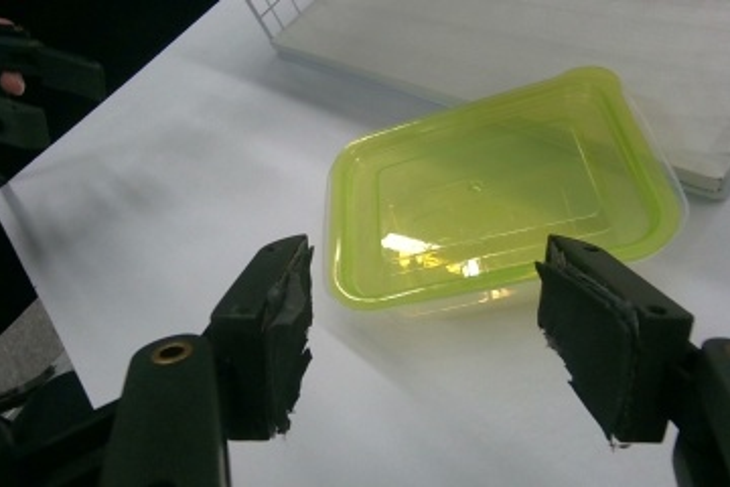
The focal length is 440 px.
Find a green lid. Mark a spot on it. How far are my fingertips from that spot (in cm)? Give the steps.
Where the fingertips would meet: at (423, 268), depth ≈ 11.2 cm
Green lid: at (530, 165), depth ≈ 23.2 cm
Ahead = object depth − fingertip depth = 23.2 − 11.2 = 12.0 cm
Right of the fingertips ≈ 6.6 cm
Down from the fingertips ≈ -4.7 cm
Straight-line distance = √(ahead² + right² + down²) = √(12.0² + 6.6² + (-4.7)²) = 14.5 cm
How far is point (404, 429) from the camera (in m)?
0.21
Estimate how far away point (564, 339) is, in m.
0.09
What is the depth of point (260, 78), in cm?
42.6
